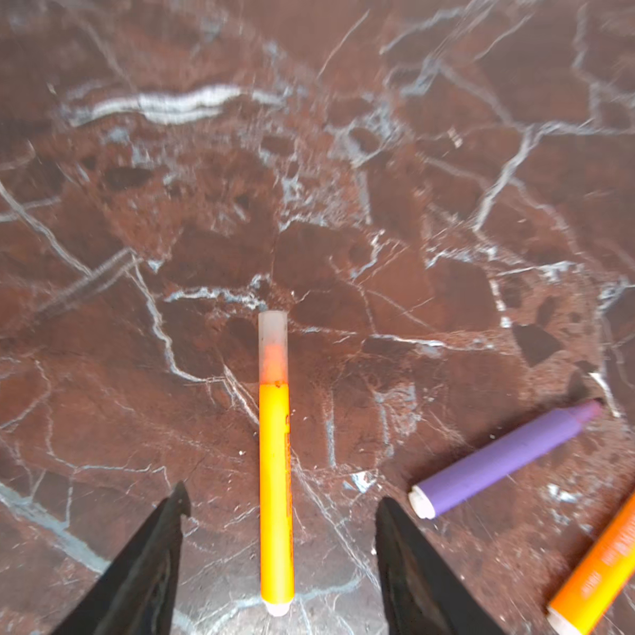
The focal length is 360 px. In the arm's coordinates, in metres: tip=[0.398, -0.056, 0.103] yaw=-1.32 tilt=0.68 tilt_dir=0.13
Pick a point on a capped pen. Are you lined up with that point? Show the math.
Capped pen: pixel (275, 467)
Spot straight below the gripper: (259, 463)
Offset right in the picture ≈ 0.008 m
Offset up in the picture ≈ -0.002 m
Picture right, in the arm's axes = (cos(yaw), sin(yaw)) = (cos(-1.32), sin(-1.32)) = (0.248, -0.969)
Picture up, in the arm's axes = (-sin(yaw), cos(yaw)) = (0.969, 0.248)
Move = offset right × picture right + offset up × picture up = 0.008 × (0.248, -0.969) + (-0.002) × (0.969, 0.248) = (0.000, -0.008) m
Target = tip + move = (0.398, -0.056) + (0.000, -0.008) = (0.398, -0.064) m
Distance to move = √(0.000² + (-0.008)²) = 0.008 m
Lined up (within 0.02 m)? 0.008 < 0.02, so yes
